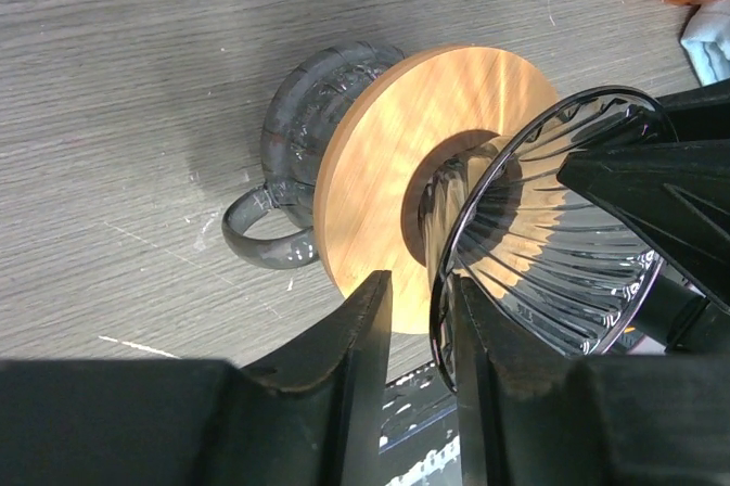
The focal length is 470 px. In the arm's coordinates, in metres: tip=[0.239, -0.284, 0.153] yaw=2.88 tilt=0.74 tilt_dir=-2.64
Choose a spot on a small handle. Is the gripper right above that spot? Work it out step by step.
Small handle: at (282, 253)
Going straight down, the gripper lands at: (372, 251)
Offset right in the image ≈ -0.024 m
Offset up in the image ≈ -0.007 m
Image right, in the arm's axes = (cos(yaw), sin(yaw)) = (cos(2.88), sin(2.88)) = (-0.966, 0.259)
Image up, in the arm's axes = (-sin(yaw), cos(yaw)) = (-0.259, -0.966)
Move = offset right * image right + offset up * image up = -0.024 * (-0.966, 0.259) + (-0.007) * (-0.259, -0.966) = (0.025, 0.001) m
Target = tip + move = (0.239, -0.284) + (0.025, 0.001) = (0.264, -0.283) m
Length of the move = sqrt(0.025^2 + 0.001^2) = 0.025 m
Lined up (within 0.02 m)? 0.025 >= 0.02, so no
